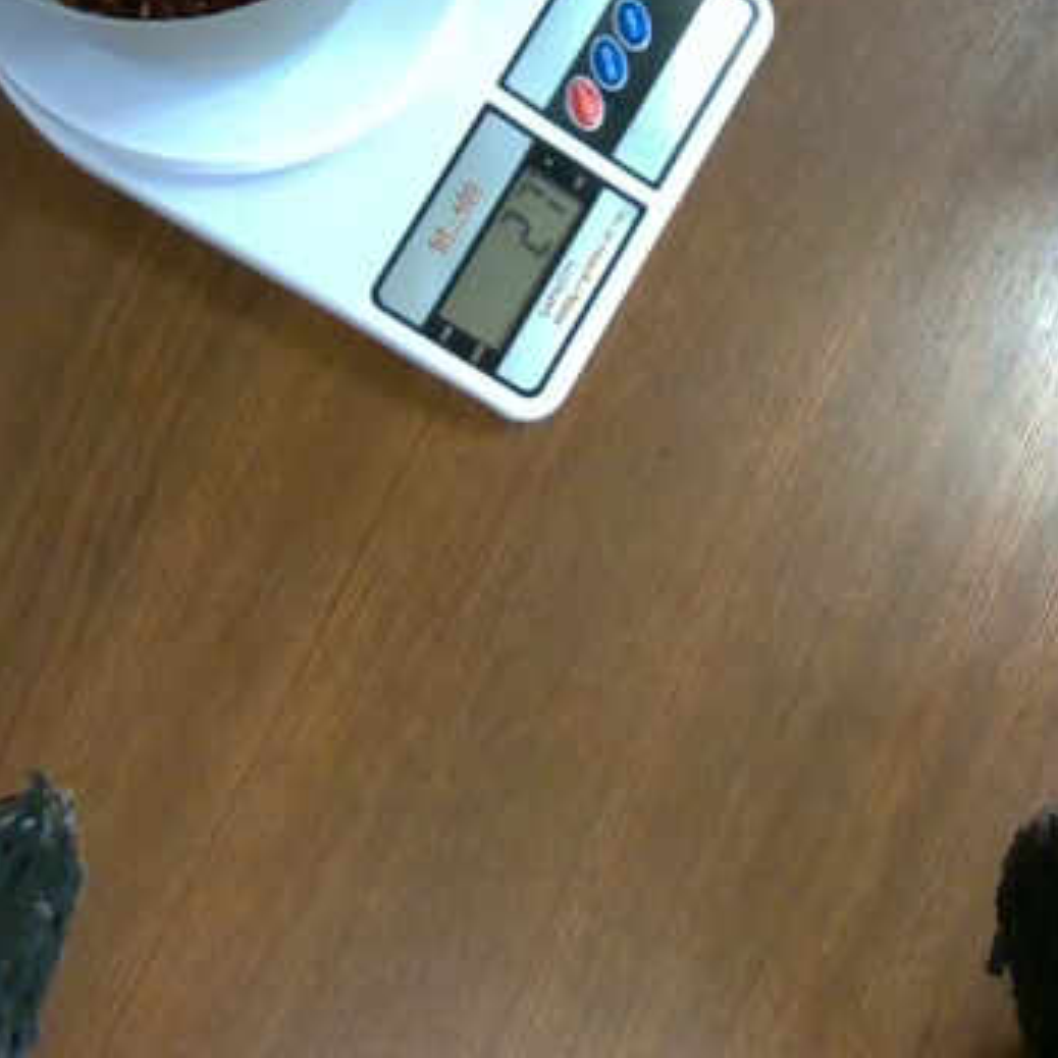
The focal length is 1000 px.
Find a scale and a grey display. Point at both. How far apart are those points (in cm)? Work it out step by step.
Scale: at (426, 136), depth ≈ 28.2 cm
Grey display: at (536, 218), depth ≈ 28.8 cm
Gap across the image ≈ 3.8 cm
Depth gap = 28.8 − 28.2 = 0.6 cm
Straight-line distance = √(gap across the image² + depth gap²) = √(3.8² + 0.6²) = 3.8 cm
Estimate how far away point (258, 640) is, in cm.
29.1
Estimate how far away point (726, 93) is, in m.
0.30
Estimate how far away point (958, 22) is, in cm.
32.2
